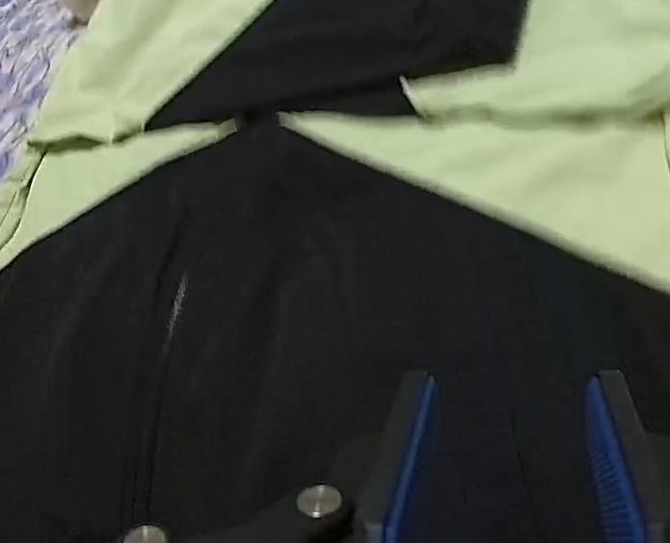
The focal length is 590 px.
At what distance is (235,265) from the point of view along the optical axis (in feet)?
1.033

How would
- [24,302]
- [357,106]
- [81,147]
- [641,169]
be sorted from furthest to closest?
1. [81,147]
2. [24,302]
3. [357,106]
4. [641,169]

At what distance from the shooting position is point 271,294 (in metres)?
0.296

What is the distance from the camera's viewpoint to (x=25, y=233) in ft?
1.408

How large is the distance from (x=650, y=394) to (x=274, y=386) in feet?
0.534

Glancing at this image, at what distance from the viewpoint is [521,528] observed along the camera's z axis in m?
0.197

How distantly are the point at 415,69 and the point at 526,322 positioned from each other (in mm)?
169

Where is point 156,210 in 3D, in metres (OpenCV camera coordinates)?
(-0.115, -0.036, 0.364)

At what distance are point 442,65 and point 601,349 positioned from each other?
19.0 centimetres

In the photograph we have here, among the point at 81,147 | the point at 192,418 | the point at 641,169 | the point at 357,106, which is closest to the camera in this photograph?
the point at 641,169

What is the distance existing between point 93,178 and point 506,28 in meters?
0.309

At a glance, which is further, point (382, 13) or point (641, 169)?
point (382, 13)

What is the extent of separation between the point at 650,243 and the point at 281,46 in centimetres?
27.8

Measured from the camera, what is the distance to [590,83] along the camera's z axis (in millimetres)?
270

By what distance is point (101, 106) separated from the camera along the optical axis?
453 mm

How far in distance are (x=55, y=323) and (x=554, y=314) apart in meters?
0.306

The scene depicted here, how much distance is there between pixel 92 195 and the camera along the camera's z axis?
16.01 inches

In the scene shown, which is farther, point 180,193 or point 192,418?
point 180,193

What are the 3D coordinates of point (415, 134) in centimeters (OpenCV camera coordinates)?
(4.2, -7.3, 30.9)

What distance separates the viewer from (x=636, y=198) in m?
0.234

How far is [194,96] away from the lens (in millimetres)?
402

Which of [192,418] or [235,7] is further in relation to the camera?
[235,7]

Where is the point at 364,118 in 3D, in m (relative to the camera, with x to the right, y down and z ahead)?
(0.015, -0.086, 0.330)
